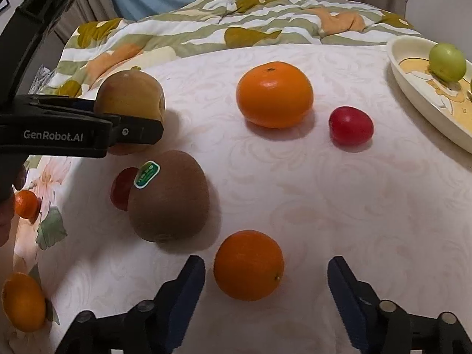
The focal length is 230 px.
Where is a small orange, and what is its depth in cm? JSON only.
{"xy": [248, 265], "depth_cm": 10.2}
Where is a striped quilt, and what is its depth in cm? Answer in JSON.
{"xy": [127, 45], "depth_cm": 56.1}
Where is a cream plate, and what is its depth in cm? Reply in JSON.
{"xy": [417, 92], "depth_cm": 14.2}
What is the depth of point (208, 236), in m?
0.142
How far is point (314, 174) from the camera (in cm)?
15.4
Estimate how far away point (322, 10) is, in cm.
58.9
